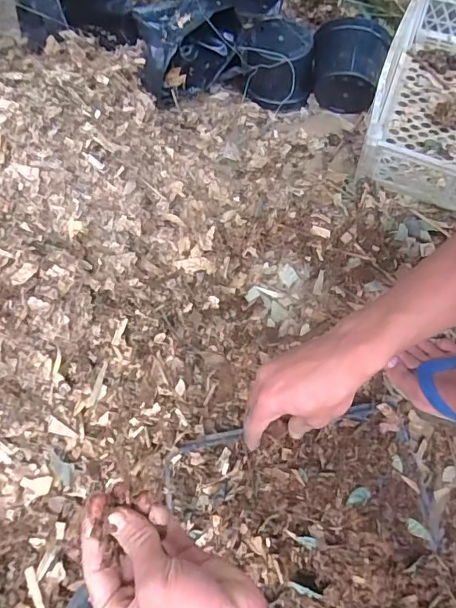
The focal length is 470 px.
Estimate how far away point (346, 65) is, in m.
0.778
